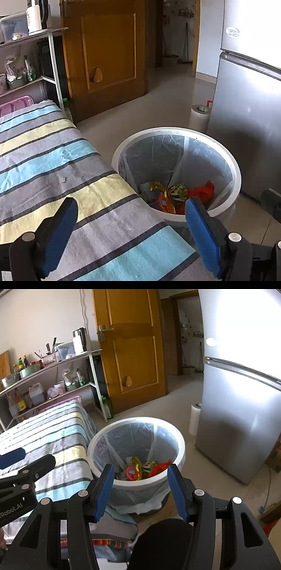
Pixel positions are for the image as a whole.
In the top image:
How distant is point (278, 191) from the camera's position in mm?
640

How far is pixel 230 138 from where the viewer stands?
75.3 centimetres

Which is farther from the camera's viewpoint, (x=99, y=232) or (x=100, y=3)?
(x=100, y=3)

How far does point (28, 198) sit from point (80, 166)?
0.294ft

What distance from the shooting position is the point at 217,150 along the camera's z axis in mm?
371

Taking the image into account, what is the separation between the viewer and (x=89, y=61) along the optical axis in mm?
1207

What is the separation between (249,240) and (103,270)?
0.75 m

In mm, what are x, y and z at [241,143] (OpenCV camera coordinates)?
(441, 9, 720)

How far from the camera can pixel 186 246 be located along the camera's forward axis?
0.535 feet

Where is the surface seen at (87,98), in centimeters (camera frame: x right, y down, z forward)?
(-40.0, -32.1, 133.3)

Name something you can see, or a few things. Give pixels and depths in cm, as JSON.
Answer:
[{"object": "white trash bin", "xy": [229, 160], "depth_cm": 33.7}, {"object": "silver fridge", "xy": [276, 80], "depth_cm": 50.3}, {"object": "paper roll", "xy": [199, 116], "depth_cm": 97.7}, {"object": "striped cloth", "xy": [14, 173], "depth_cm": 23.5}, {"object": "wooden door", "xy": [109, 26], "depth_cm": 117.3}, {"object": "metal shelf", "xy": [54, 61], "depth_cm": 91.9}]

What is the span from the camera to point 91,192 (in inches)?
8.59

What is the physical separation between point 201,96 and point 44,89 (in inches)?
60.57

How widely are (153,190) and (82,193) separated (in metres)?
0.24

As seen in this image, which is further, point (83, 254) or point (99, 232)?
point (99, 232)

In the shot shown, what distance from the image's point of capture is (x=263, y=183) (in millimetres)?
693

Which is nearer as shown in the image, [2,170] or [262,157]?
[2,170]

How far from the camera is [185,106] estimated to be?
165.1 cm
